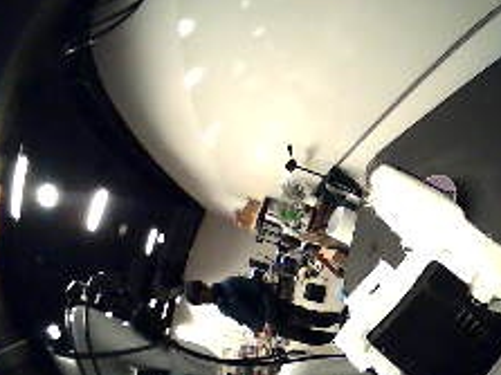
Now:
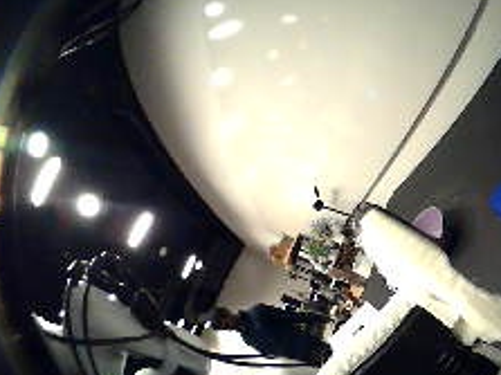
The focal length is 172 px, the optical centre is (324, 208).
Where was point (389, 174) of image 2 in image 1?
[371, 138]
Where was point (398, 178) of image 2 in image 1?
[380, 142]
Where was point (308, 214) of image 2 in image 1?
[274, 176]
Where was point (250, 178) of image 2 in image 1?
[212, 136]
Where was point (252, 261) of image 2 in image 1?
[215, 226]
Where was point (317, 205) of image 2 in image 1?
[290, 165]
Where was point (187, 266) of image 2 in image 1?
[149, 240]
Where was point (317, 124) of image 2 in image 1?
[301, 72]
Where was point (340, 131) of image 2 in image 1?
[327, 82]
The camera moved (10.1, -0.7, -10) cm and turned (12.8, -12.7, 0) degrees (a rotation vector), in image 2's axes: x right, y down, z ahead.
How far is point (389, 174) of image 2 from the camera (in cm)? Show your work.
In image 1: (371, 138)
Lens distortion: too large to triangulate
Depth by eye ≈ 107.4 cm
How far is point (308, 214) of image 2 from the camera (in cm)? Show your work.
In image 1: (274, 176)
Lens distortion: small
Without the rotation = (274, 176) rotated by (-12.8, 12.7, 0) degrees = (314, 215)
Parallax in x = 314 - 308 = 6 px, too small to triangulate
Depth by eye ≈ 200.6 cm
